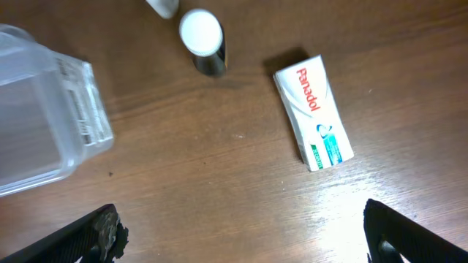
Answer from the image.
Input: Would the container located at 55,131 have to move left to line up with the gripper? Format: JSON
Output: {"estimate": false}
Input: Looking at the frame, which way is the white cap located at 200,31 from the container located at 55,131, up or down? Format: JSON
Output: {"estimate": "up"}
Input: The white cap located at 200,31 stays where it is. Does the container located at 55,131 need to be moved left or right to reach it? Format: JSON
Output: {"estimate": "right"}
